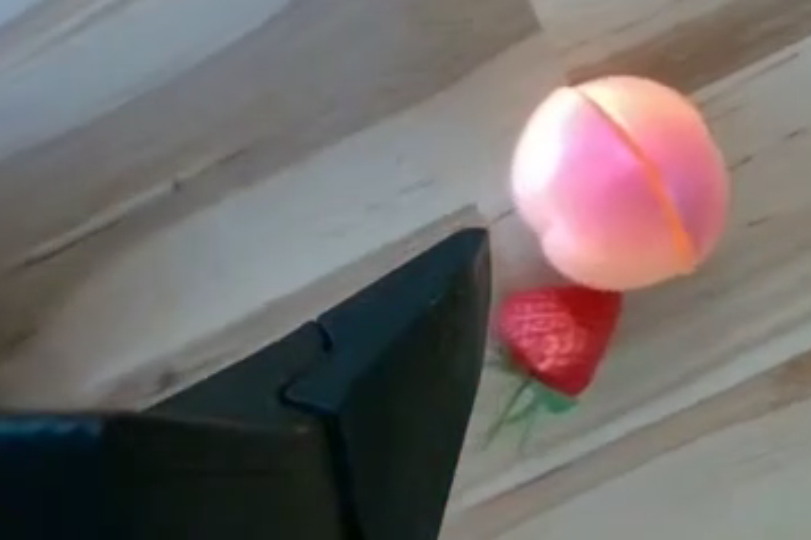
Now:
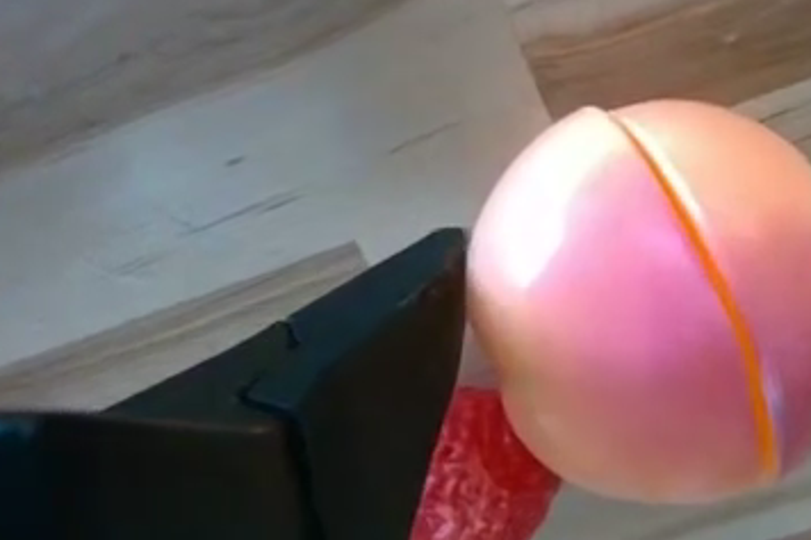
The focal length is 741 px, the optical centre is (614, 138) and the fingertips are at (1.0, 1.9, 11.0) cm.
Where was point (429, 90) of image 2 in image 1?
[512, 105]
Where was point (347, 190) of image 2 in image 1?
[468, 170]
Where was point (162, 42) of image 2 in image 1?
[355, 93]
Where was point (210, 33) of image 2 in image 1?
[385, 84]
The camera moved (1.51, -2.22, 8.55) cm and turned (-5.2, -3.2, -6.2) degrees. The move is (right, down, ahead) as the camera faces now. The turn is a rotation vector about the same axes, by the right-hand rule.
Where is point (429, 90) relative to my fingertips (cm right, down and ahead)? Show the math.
Same point in image 1: (512, 105)
Lens distortion: small
Corrected for the turn = (512, 105) rotated by (5.2, 3.2, 6.2) degrees = (561, 29)
Shift in x = 561 - 429 = 132 px
Pixels from centre = 561 - 614 = -53 px
Depth = (focal length · move right - pixels from centre · move ahead) / shift = (741 · 1.51 - (-53) · 8.55) / 132 = (1118.91 - (-453.15)) / 132 = 1572.06 / 132 = 11.9 cm
Right of the camera = (x - centre x) · depth / focal length = (429 - 614) · 11.9 / 741 = -3.0 cm
Down from the camera = (y - centre y) · depth / focal length = (90 - 138) · 11.9 / 741 = -0.8 cm
Offset = (right, down, depth) - fingertips = (-3.0, -0.8, 11.9) - (1.0, 1.9, 11.0) = (-4.0, -2.7, 0.9) cm
Between the fingers? no
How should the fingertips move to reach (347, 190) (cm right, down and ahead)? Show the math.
Same point in image 1: (468, 170)
Lens distortion: small
Corrected for the turn = (468, 170) rotated by (5.2, 3.2, 6.2) degrees = (511, 89)
Shift in x = 511 - 347 = 164 px
Pixels from centre = 511 - 614 = -103 px
Depth = (focal length · move right - pixels from centre · move ahead) / shift = (741 · 1.51 - (-103) · 8.55) / 164 = (1118.91 - (-880.65)) / 164 = 1999.56 / 164 = 12.2 cm
Right of the camera = (x - centre x) · depth / focal length = (347 - 614) · 12.2 / 741 = -4.4 cm
Down from the camera = (y - centre y) · depth / focal length = (190 - 138) · 12.2 / 741 = 0.9 cm
Offset = (right, down, depth) - fingertips = (-4.4, 0.9, 12.2) - (1.0, 1.9, 11.0) = (-5.4, -1.0, 1.2) cm
Between the fingers? no
